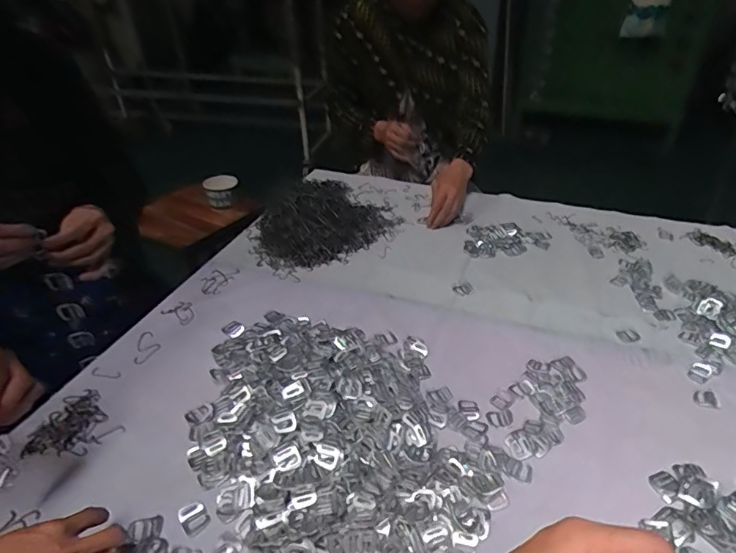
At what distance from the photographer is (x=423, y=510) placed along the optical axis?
529 mm

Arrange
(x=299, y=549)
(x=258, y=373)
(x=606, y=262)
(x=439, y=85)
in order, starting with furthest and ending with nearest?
(x=439, y=85) → (x=606, y=262) → (x=258, y=373) → (x=299, y=549)

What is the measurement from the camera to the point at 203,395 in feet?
2.22

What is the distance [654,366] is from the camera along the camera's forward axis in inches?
27.60

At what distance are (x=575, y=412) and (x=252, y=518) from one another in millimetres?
412

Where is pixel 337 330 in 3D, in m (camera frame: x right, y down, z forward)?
(-0.044, 0.081, 0.769)

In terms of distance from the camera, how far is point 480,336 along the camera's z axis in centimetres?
76.3

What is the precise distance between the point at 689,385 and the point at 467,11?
94.1 centimetres

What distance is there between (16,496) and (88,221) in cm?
34.0

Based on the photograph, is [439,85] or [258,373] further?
[439,85]

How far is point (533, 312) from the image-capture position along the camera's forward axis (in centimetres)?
80.8

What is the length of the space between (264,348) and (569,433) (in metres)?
0.42

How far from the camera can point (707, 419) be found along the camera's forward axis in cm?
61.9

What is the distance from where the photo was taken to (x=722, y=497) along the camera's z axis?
53.0 cm

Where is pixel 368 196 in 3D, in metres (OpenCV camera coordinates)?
(0.004, -0.182, 1.164)

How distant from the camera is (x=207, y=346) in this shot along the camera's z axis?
759 mm

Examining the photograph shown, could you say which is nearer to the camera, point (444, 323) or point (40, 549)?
point (40, 549)

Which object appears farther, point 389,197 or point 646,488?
point 389,197

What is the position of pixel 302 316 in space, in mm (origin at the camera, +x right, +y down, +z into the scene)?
(-102, 63, 809)

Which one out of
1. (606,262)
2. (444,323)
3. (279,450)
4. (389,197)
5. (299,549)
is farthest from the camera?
(389,197)

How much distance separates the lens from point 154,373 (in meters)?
0.73

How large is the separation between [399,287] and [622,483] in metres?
0.45

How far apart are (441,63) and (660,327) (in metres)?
0.84
